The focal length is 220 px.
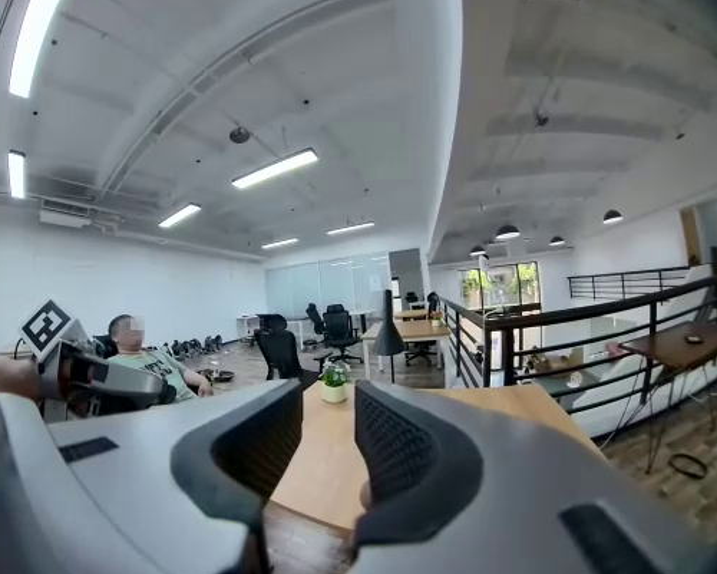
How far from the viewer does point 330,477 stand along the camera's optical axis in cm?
49.2

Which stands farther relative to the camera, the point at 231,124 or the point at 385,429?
the point at 231,124

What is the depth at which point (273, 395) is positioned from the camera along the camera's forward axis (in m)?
0.08

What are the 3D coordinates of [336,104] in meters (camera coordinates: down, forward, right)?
(-2.295, 2.182, -0.218)

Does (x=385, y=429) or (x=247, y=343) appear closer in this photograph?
(x=385, y=429)

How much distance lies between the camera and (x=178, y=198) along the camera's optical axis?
3397 millimetres

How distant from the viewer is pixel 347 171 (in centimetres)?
383.7

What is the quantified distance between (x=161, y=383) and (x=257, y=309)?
705.4 cm

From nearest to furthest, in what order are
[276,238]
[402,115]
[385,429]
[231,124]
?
[385,429], [231,124], [402,115], [276,238]

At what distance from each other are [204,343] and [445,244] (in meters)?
7.30

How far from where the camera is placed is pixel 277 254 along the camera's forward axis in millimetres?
6173

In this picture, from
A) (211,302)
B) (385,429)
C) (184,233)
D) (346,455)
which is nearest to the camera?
(385,429)

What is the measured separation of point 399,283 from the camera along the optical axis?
19.659 ft

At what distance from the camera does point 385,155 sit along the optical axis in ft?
11.37

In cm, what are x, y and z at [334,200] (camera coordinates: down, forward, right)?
(-213.1, 500.6, -55.2)

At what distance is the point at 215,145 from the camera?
238.9 cm

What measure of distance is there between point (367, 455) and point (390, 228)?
19.813 feet

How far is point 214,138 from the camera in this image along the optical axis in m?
2.24

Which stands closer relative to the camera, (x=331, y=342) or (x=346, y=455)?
(x=346, y=455)

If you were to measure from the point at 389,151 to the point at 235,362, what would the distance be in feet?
16.60

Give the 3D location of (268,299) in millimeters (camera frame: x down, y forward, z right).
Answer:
(401, 6371, -2802)

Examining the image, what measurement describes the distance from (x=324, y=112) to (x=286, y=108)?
1.668 feet

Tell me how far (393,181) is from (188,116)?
393.4 cm
